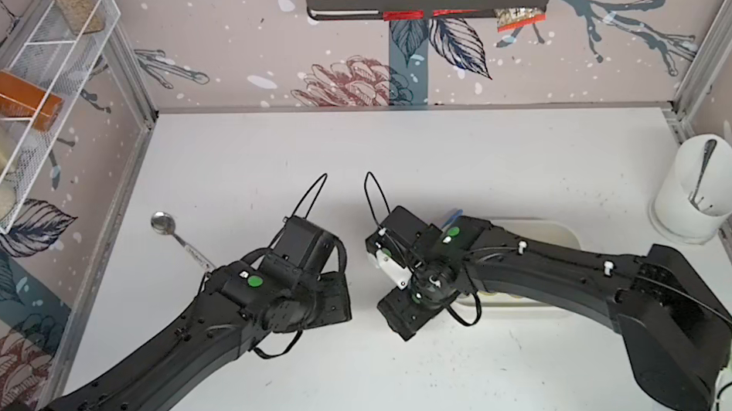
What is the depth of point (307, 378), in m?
0.868
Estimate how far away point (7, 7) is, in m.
0.845
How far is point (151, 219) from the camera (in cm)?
103.6
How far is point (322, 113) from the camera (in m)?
1.263
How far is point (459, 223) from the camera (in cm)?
67.5
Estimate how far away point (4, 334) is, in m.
0.830
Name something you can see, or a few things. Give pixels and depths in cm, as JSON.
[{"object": "small snack packet", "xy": [505, 19], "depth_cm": 91.3}, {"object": "orange spice bottle", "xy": [0, 92], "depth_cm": 72.0}, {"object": "white utensil holder cup", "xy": [703, 186], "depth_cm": 97.5}]
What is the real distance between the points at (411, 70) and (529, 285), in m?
0.719
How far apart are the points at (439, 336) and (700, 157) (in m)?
0.541
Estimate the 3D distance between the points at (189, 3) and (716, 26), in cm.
102.6
